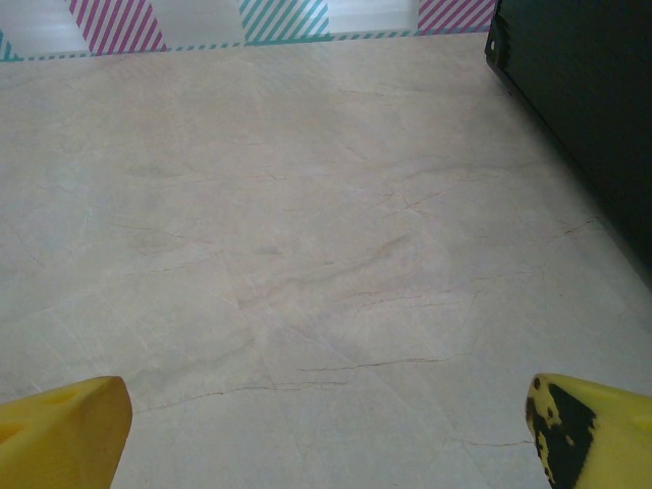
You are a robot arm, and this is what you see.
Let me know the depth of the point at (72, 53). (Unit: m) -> Depth: 0.428 m.
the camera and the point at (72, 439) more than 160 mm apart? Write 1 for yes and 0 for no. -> 0
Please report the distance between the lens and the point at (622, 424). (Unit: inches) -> Depth: 2.6 in.
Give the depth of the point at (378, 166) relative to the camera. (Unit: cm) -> I'd say 25.4 cm.
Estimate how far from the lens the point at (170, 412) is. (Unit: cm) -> Roughly 16.6 cm from the viewpoint.
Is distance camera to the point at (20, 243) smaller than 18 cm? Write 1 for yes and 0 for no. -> 0
